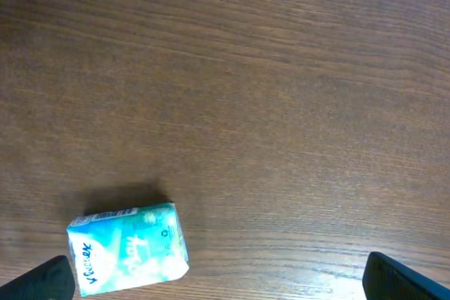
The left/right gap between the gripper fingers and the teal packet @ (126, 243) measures 6.3 cm to the left.
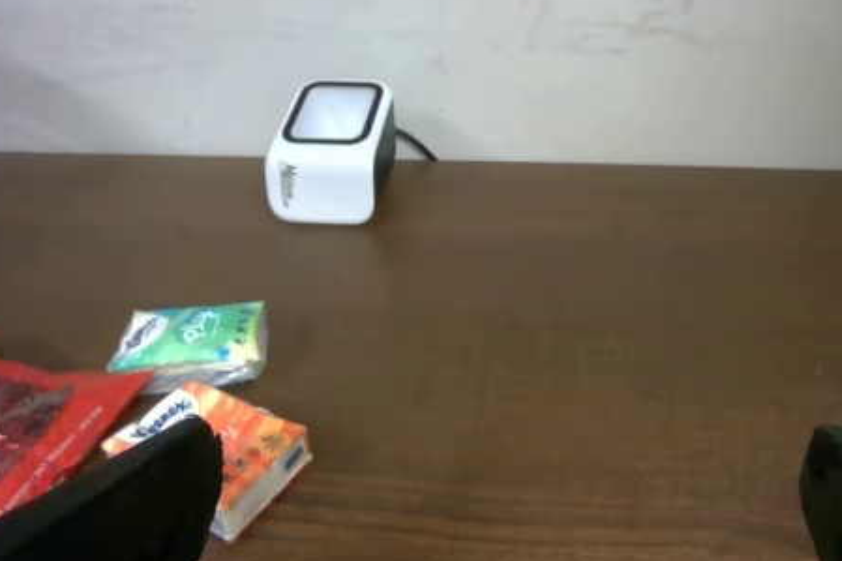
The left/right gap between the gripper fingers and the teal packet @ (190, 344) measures 17.6 cm to the left.
